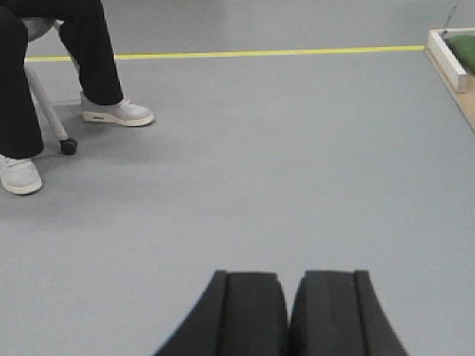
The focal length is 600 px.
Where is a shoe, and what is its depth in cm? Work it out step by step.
Location: (18, 174)
Edge pixels: (19, 159), (19, 194)
Span in pixels = 194 - 159 = 35 px
Physical span: about 11.1 cm
Depth = focal length * physical span / span in pixels = 600 * 11.1 / 35 = 190.3 cm
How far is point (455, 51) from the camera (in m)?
2.595
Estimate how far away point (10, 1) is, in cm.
187.6
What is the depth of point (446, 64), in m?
2.464
